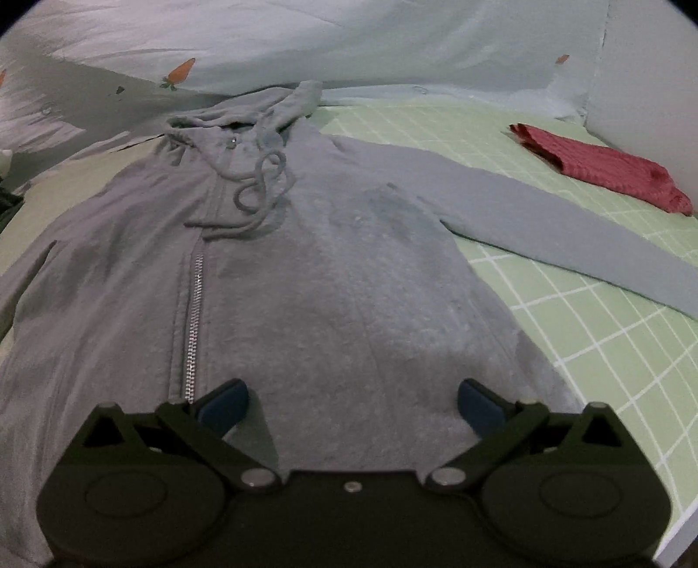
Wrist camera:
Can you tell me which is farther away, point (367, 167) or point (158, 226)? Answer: Point (367, 167).
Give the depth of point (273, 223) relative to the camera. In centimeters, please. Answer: ~24.7 centimeters.
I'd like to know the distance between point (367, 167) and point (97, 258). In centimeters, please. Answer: ~27.2 centimeters.
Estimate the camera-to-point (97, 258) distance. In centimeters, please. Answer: ~21.3 centimeters.
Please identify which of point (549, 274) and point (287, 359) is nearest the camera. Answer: Point (287, 359).
